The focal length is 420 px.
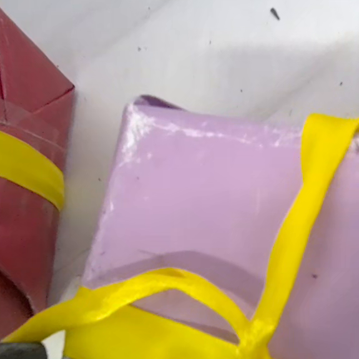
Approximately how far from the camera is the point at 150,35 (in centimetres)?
24.7

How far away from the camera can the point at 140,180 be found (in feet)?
0.409

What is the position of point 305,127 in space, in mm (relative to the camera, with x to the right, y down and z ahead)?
(34, -12, 109)

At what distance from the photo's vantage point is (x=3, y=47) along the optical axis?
19.9 centimetres

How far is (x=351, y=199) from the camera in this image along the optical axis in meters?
0.097

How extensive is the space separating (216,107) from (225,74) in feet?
0.054

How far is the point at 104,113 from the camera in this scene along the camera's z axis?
0.801ft

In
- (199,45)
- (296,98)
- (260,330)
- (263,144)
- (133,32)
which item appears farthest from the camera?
(133,32)

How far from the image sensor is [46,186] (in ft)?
0.703

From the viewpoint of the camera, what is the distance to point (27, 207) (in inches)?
7.87

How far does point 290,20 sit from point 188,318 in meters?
0.159

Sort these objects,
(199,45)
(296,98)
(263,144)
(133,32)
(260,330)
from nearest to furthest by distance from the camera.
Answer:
(260,330) → (263,144) → (296,98) → (199,45) → (133,32)

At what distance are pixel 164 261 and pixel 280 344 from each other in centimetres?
3.7

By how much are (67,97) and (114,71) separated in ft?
0.098

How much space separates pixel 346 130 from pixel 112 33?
186 millimetres

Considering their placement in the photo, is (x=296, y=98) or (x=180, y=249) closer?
(x=180, y=249)

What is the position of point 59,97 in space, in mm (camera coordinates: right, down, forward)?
(-61, -39, 236)

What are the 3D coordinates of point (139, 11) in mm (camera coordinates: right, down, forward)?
(-21, -87, 255)

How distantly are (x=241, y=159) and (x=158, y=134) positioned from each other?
2.7 centimetres

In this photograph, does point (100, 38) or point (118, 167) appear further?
point (100, 38)

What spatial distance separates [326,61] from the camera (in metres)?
0.198

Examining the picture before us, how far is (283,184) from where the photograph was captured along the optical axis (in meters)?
0.106
